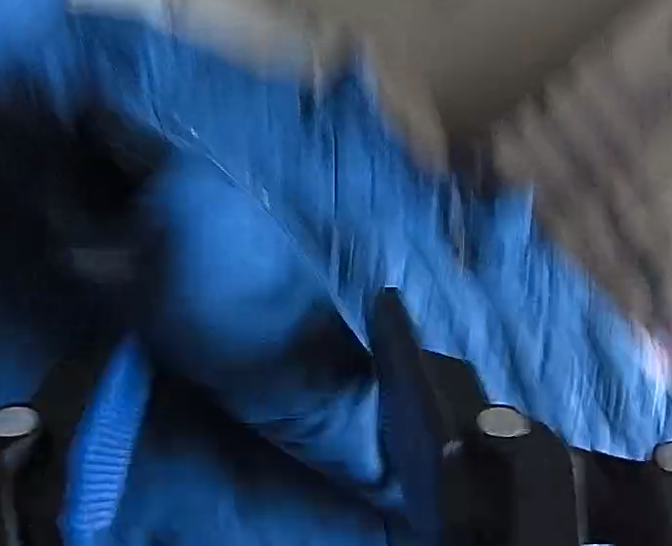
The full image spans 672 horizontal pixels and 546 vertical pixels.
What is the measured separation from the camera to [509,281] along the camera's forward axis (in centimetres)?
33.9

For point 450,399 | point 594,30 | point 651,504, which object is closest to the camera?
point 651,504

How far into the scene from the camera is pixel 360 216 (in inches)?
10.49

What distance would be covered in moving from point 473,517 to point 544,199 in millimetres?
928

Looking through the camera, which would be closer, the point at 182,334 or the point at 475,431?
the point at 475,431

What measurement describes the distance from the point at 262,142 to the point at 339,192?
0.136 feet

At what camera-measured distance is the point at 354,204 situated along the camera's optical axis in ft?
0.883

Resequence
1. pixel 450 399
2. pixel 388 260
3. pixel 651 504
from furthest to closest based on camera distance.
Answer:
pixel 388 260
pixel 450 399
pixel 651 504

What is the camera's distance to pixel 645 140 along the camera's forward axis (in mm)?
855

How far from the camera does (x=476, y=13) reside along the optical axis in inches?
41.30

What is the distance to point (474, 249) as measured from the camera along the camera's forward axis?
0.336 metres

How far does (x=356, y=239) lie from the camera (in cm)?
25.5

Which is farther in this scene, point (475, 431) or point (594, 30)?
point (594, 30)

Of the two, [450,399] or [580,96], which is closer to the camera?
[450,399]

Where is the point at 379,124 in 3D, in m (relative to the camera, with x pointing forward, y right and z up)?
(0.329, 0.025, 0.082)

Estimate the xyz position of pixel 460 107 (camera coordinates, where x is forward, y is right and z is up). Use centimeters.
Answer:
(118.5, 26.1, 33.1)

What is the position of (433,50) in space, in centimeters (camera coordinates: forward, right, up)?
(109.9, 19.7, 42.4)

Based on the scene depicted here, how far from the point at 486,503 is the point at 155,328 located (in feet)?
0.240

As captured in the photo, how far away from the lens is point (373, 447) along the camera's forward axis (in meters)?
0.138

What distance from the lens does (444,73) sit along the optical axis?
113.4 cm

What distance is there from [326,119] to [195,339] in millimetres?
192

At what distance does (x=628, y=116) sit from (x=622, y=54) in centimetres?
10.6

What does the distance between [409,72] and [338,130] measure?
90.6 cm
